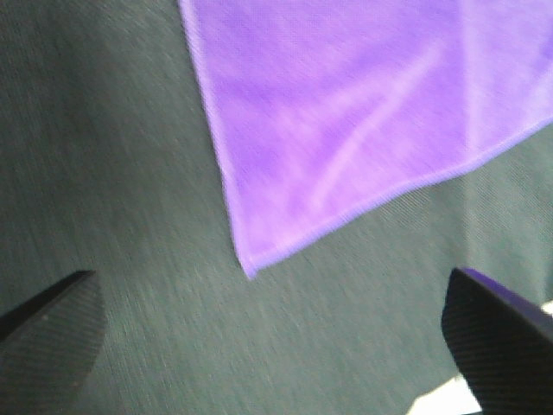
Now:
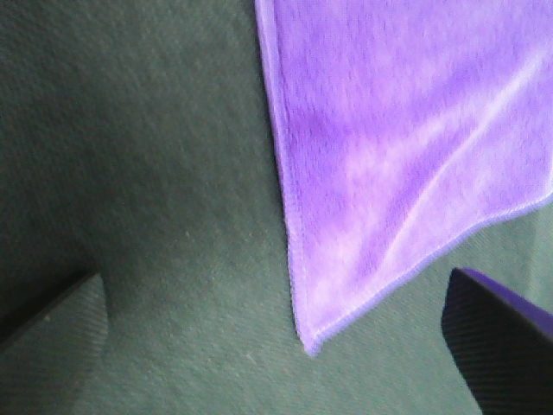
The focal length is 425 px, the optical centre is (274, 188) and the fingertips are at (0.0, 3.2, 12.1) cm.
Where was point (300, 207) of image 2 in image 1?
[230, 154]
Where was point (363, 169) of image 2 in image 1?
[281, 127]
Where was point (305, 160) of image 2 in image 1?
[230, 116]
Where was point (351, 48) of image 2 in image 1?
[262, 37]
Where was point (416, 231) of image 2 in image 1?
[340, 185]
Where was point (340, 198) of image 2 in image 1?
[264, 149]
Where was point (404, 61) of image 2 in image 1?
[310, 47]
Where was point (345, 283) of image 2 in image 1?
[276, 220]
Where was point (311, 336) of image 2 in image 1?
[248, 260]
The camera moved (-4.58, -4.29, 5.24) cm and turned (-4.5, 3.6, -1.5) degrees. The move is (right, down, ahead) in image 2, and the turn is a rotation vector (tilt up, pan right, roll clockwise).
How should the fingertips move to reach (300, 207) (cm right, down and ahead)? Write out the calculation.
In image 1: (230, 154)
Lens distortion: small
Corrected for the turn = (230, 154) rotated by (4.5, -3.6, 1.5) degrees = (204, 118)
Shift in x = 204 - 300 = -96 px
Pixels from centre = 204 - 274 = -70 px
Depth = (focal length · move right - pixels from centre · move ahead) / shift = (425 · (-4.58) - (-70) · 5.24) / (-96) = (-1946.5 - (-366.8)) / (-96) = -1579.7 / (-96) = 16.5 cm
Right of the camera = (x - centre x) · depth / focal length = (300 - 274) · 16.5 / 425 = 1.0 cm
Down from the camera = (y - centre y) · depth / focal length = (207 - 188) · 16.5 / 425 = 0.7 cm
From the fingertips = (right, down, depth) - fingertips = (1.0, 0.7, 16.5) - (0.0, 3.2, 12.1) = (1.0, -2.5, 4.4) cm
Between the fingers? no
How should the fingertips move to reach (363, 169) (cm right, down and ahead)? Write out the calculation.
In image 1: (281, 127)
Lens distortion: small
Corrected for the turn = (281, 127) rotated by (4.5, -3.6, 1.5) degrees = (256, 92)
Shift in x = 256 - 363 = -107 px
Pixels from centre = 256 - 274 = -18 px
Depth = (focal length · move right - pixels from centre · move ahead) / shift = (425 · (-4.58) - (-18) · 5.24) / (-107) = (-1946.5 - (-94.32)) / (-107) = -1852.18 / (-107) = 17.3 cm
Right of the camera = (x - centre x) · depth / focal length = (363 - 274) · 17.3 / 425 = 3.6 cm
Down from the camera = (y - centre y) · depth / focal length = (169 - 188) · 17.3 / 425 = -0.8 cm
From the fingertips = (right, down, depth) - fingertips = (3.6, -0.8, 17.3) - (0.0, 3.2, 12.1) = (3.6, -4.0, 5.2) cm
Between the fingers? no
